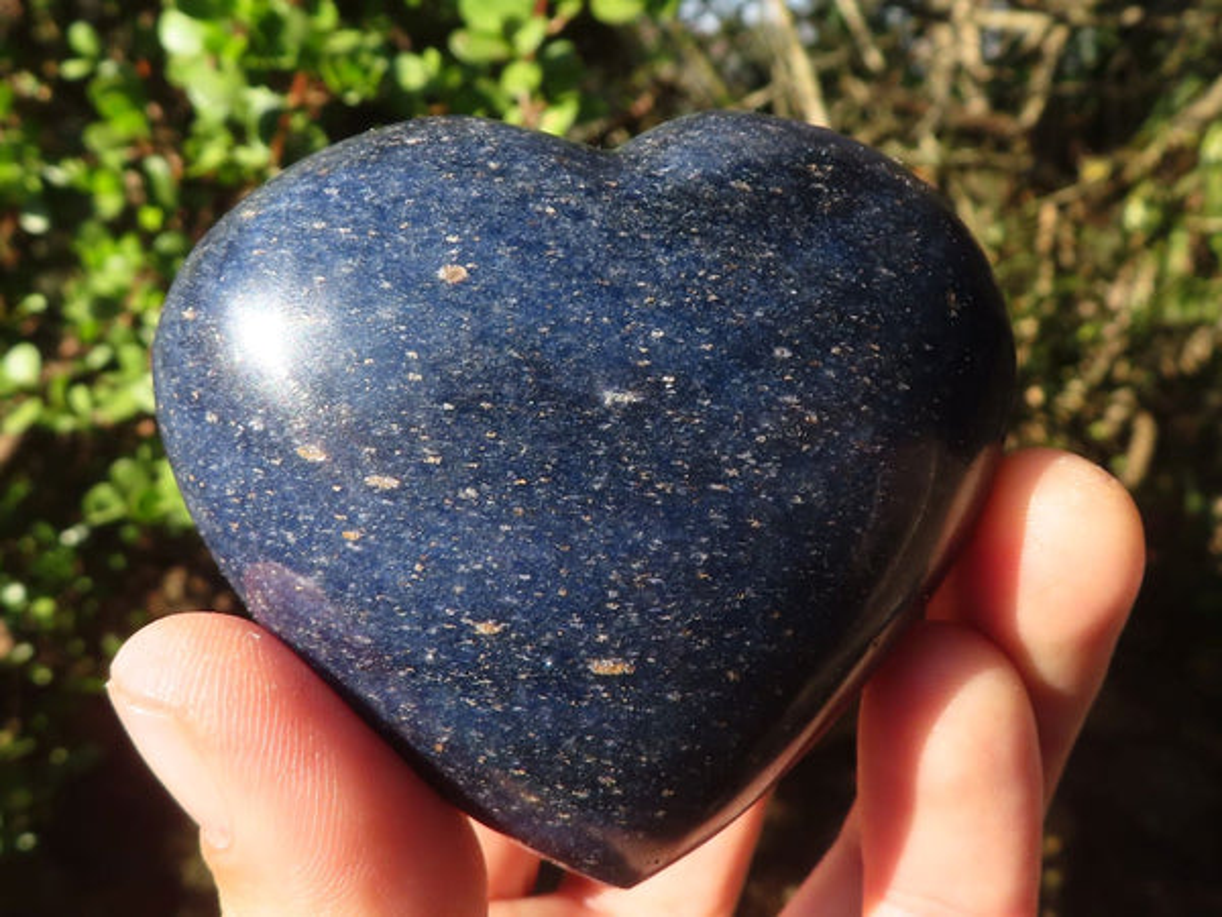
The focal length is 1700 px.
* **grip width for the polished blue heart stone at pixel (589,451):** 70 millimeters.
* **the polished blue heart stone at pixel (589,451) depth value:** 142 millimeters.
